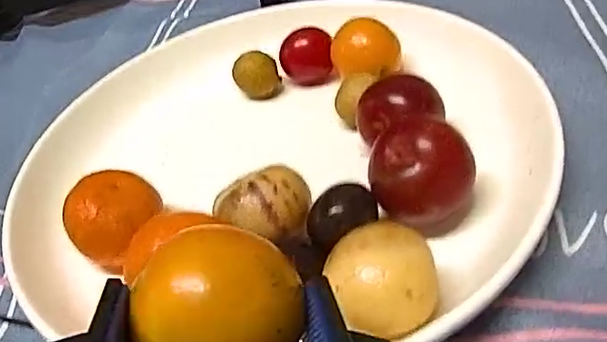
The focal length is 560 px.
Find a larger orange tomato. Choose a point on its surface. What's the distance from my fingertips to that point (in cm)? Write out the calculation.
Where the fingertips would meet: at (226, 306), depth: about 12.9 cm
Larger orange tomato: at (216, 317), depth: about 10.3 cm
Ahead = object depth - fingertip depth = 10.3 - 12.9 = -2.6 cm
Right of the fingertips: about -0.2 cm
Down from the fingertips: about -0.5 cm
Straight-line distance = sqrt(ahead^2 + right^2 + down^2) = sqrt((-2.6)^2 + (-0.2)^2 + (-0.5)^2) = 2.7 cm
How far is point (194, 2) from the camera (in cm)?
48.4
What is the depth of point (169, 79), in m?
0.34
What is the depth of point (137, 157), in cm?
30.8
